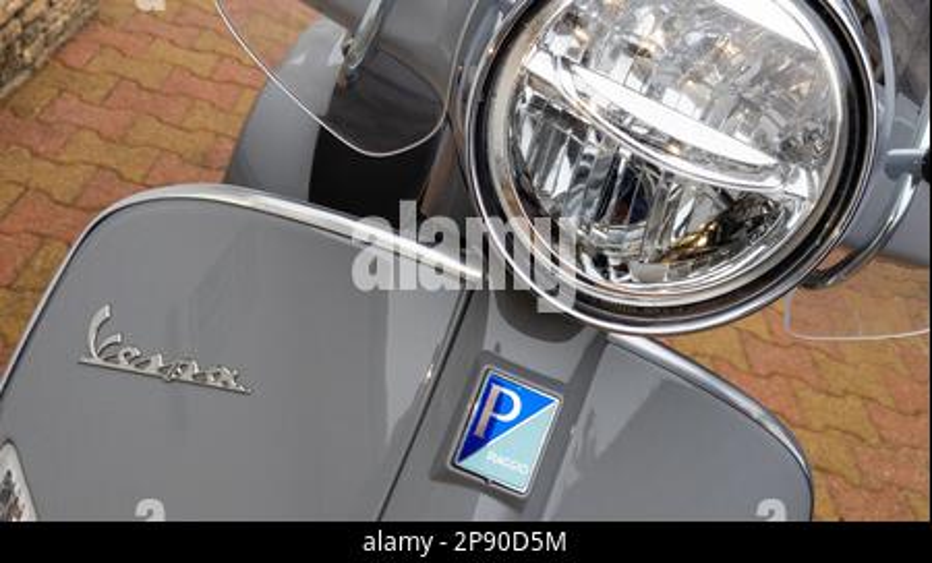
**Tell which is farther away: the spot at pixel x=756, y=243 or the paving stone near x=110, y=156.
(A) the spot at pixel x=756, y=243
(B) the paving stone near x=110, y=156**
(B)

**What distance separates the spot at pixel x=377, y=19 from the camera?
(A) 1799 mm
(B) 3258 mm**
(A)

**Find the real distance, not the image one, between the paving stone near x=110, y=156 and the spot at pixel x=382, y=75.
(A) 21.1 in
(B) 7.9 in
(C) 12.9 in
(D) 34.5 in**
(D)

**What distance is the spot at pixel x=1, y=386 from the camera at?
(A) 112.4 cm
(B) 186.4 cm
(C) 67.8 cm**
(B)

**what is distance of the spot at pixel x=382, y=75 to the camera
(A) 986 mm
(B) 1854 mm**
(B)

